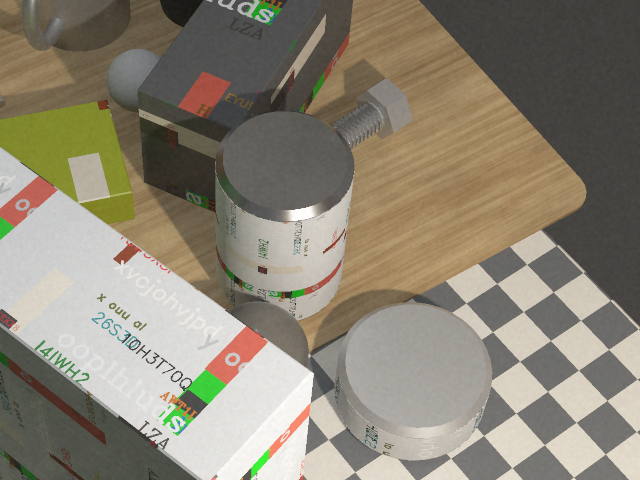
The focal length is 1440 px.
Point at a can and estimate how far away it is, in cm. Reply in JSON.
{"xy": [412, 380], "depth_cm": 78.0}
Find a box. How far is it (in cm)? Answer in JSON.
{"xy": [232, 82], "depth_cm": 81.8}
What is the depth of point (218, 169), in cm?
75.9
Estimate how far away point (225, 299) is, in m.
0.840
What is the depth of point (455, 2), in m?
2.180
